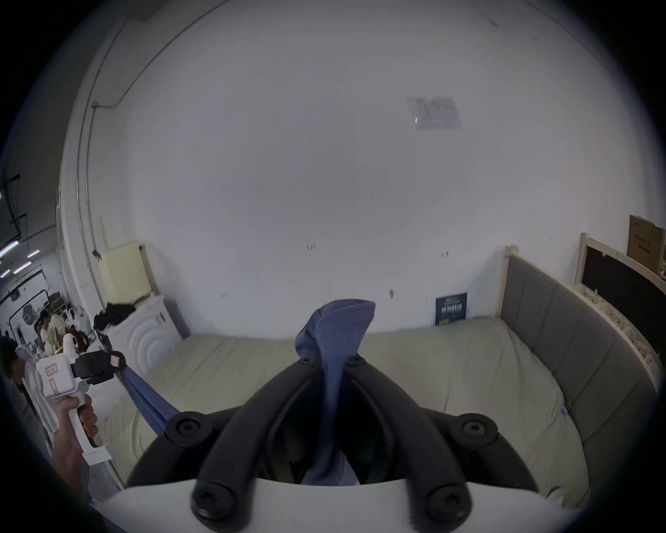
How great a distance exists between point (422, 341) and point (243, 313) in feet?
3.319

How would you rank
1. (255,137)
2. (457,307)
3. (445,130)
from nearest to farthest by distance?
(445,130) < (255,137) < (457,307)

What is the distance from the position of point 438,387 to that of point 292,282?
79.7 cm

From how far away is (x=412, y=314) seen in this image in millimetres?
927

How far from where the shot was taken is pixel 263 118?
73.0 centimetres

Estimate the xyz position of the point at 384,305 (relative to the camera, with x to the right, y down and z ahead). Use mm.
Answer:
(254, 190, 937)

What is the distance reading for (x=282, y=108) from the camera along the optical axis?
70.3 centimetres

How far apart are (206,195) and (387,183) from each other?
37.25 inches

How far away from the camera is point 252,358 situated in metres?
0.907

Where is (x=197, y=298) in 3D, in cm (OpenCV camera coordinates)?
(-95.9, 22.3, 117.7)

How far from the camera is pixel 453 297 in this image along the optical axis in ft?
2.830

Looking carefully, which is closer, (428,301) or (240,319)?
(428,301)

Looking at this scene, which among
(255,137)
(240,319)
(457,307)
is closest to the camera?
(255,137)

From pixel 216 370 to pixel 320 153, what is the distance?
1.166 meters

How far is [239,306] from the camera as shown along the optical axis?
110.5cm

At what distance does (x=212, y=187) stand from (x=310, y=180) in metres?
0.568

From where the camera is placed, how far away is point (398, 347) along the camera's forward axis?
0.803m

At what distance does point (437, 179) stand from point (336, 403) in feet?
2.894

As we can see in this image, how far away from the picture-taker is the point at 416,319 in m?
0.932

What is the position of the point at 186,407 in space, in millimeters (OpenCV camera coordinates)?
(-660, 633, 566)

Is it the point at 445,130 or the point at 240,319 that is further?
the point at 240,319

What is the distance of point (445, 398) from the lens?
0.479 m

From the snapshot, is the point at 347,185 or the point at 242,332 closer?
the point at 347,185
